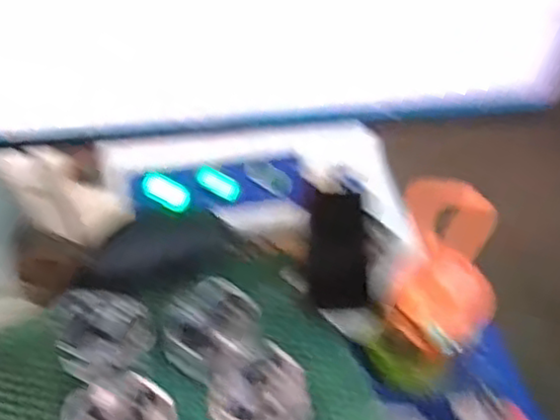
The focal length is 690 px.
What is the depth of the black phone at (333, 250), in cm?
73.8
